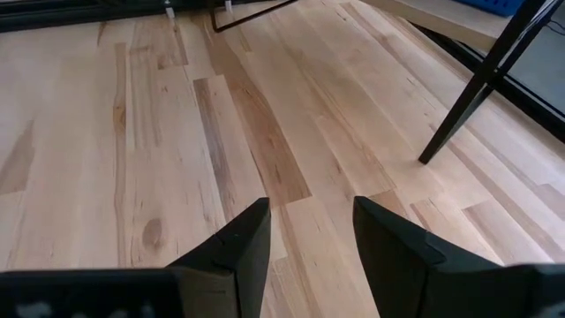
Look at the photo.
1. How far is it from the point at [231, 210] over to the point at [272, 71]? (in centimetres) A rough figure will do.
Around 23 centimetres
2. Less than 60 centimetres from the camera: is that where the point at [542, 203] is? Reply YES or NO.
YES
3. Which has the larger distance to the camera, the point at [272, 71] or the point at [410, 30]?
The point at [410, 30]
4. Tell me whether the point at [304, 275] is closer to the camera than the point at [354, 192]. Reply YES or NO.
YES
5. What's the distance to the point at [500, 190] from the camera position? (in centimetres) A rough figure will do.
Around 30 centimetres
